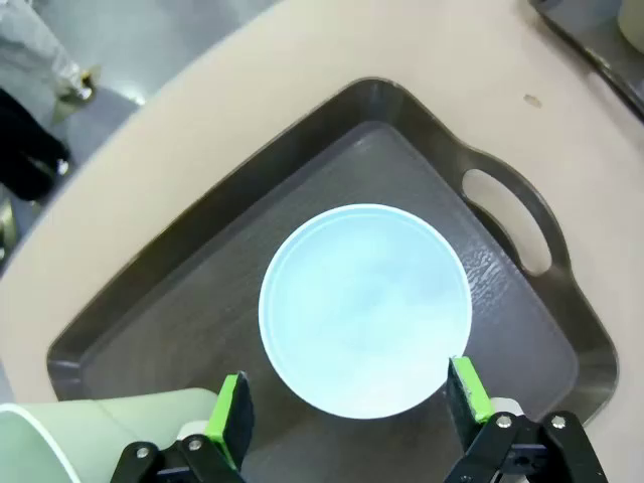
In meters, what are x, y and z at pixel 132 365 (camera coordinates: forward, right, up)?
(0.260, -0.155, -0.096)

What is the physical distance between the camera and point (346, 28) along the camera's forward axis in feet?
0.933

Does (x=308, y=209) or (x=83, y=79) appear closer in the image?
(x=308, y=209)

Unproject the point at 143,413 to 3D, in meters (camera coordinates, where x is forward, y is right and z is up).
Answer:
(0.152, -0.088, -0.081)

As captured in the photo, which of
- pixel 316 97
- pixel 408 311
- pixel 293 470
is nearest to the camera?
pixel 408 311

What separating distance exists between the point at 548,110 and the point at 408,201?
14.5cm

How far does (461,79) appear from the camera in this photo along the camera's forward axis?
256 millimetres

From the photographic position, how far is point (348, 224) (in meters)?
0.192

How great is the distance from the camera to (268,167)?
25.3 cm

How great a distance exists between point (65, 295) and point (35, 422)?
24.7 cm

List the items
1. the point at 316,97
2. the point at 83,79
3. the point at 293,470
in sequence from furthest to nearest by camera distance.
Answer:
the point at 83,79
the point at 316,97
the point at 293,470

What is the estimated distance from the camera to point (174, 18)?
1.503 metres

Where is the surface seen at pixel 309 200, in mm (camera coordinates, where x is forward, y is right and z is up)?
(256, -9, 33)

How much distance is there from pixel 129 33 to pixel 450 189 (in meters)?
2.075

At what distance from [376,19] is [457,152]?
0.158 m

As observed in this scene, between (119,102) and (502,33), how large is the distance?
5.646 ft

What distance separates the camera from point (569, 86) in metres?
0.237

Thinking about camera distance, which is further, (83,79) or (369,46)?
(83,79)

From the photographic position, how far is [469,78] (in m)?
0.255

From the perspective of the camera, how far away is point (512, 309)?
0.710 feet

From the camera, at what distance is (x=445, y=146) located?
0.748ft

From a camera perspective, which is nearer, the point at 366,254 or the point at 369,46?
the point at 366,254

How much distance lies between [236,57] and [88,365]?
1.023 ft
